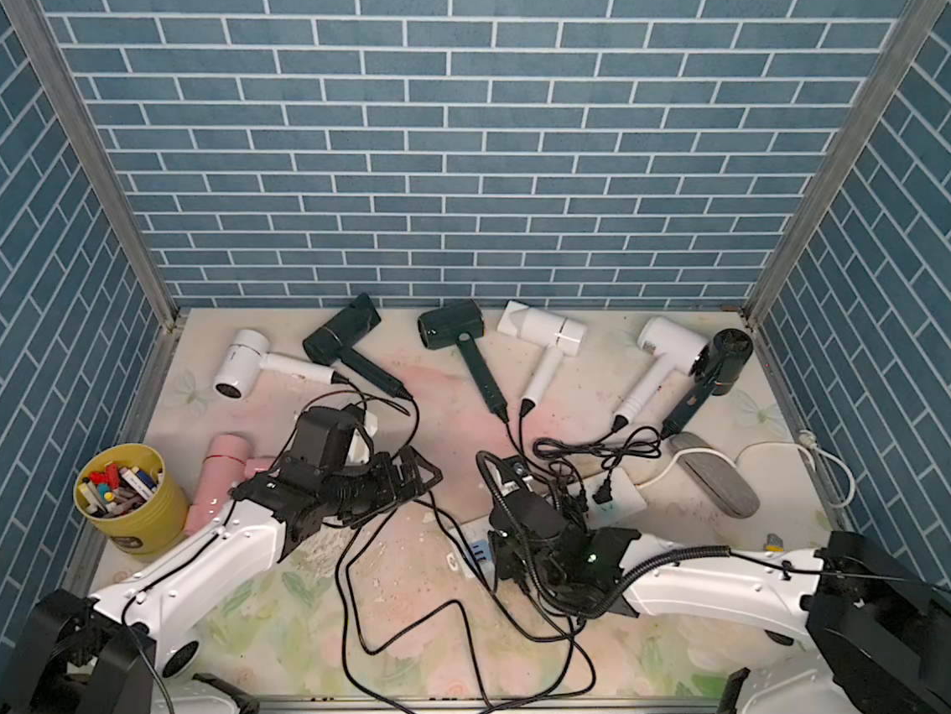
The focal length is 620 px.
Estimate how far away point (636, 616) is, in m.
0.61
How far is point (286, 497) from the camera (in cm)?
62.5
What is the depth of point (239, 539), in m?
0.56
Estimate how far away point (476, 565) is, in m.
0.85
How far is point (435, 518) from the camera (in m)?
0.94
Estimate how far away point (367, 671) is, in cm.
81.3
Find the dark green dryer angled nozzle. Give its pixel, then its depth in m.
(335, 341), 1.114 m
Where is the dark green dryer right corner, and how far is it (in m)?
(716, 367), 1.068 m
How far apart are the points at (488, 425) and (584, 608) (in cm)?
47.3
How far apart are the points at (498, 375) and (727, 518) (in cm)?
43.7
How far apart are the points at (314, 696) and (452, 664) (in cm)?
18.7
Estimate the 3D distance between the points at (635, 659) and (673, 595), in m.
0.33
